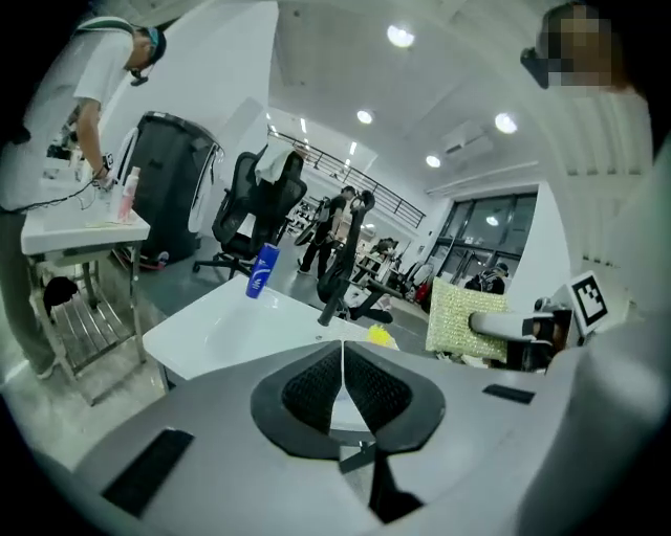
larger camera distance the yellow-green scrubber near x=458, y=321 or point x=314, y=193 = point x=314, y=193
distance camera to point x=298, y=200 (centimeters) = 108.7
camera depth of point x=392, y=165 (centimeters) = 558.6
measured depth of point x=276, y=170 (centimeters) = 83.8
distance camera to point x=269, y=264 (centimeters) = 45.0
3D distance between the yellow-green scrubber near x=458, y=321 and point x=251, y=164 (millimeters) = 1246
